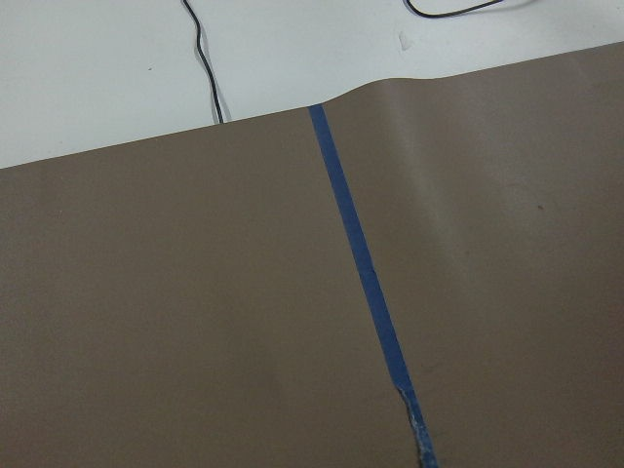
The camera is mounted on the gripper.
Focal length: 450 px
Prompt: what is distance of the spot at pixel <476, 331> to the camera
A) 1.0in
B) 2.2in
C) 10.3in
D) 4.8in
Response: C)

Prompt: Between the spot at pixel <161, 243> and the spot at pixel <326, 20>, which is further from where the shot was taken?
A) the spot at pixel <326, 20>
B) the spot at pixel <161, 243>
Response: A)

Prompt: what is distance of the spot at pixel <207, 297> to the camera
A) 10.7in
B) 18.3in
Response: A)

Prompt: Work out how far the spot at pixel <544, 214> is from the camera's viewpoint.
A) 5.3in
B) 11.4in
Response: B)

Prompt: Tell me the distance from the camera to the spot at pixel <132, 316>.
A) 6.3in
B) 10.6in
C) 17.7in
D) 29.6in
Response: B)

